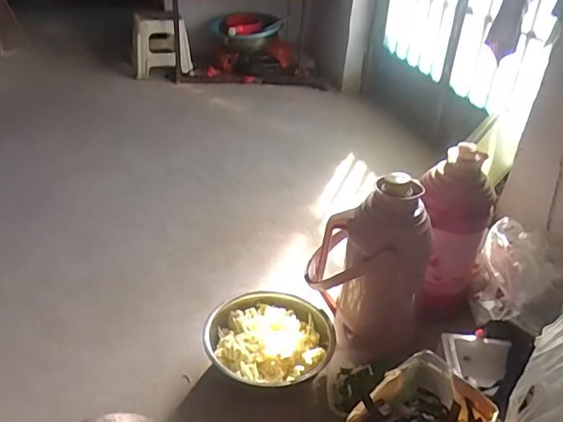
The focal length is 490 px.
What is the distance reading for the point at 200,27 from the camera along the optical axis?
2.502 metres

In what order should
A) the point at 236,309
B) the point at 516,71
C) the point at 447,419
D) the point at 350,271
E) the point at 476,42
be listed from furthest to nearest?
the point at 476,42 → the point at 516,71 → the point at 236,309 → the point at 350,271 → the point at 447,419

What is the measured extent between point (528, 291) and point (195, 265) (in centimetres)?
72.2

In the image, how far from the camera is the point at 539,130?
1128mm

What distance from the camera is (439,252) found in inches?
38.66

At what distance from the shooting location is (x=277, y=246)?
125.8 cm

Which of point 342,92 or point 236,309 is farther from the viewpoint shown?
point 342,92

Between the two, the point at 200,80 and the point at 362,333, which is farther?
the point at 200,80

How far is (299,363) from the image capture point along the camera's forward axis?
0.872m

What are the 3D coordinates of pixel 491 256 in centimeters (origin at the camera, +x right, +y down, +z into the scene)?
(44.9, 9.7, 104.5)

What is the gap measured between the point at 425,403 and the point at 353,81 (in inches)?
65.62

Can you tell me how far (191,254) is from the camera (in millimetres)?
1175

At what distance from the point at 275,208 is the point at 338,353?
0.591 metres

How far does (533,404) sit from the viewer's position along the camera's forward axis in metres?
0.716

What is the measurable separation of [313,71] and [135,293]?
5.178 feet

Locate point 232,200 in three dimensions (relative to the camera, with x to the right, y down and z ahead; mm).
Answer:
(-148, -33, 1492)

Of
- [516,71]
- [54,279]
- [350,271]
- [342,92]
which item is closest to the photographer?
[350,271]

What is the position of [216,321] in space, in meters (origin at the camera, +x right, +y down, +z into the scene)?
(-0.129, 0.218, 0.966)

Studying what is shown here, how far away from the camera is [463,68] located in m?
1.617

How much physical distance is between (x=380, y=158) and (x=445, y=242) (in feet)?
2.671

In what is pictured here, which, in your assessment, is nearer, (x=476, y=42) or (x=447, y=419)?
(x=447, y=419)

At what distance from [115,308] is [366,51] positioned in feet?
5.065

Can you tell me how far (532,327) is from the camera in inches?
35.51
